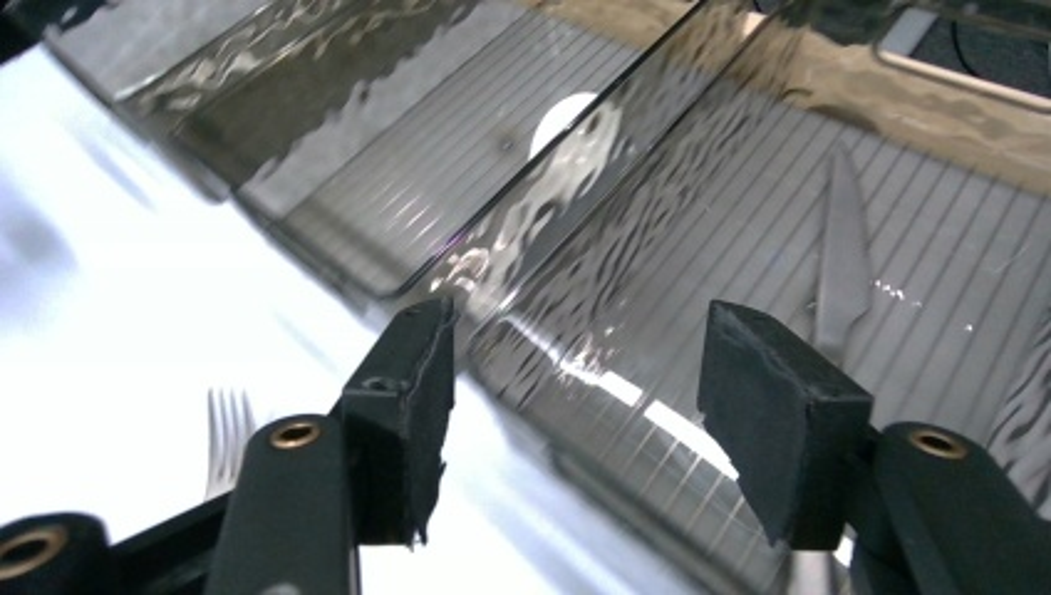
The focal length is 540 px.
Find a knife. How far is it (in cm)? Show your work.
Position in the image: (846, 249)
Endpoints: (821, 253), (868, 258)
Span in the image = sqrt((868 - 821)**2 + (258 - 253)**2) = 47 px
Actual span ~ 2.1 cm
Distance from the camera = focal length * actual span / span in the image = 540 * 2.1 / 47 = 24.1 cm
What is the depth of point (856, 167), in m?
0.272
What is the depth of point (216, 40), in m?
0.270
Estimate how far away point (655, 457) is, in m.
0.213
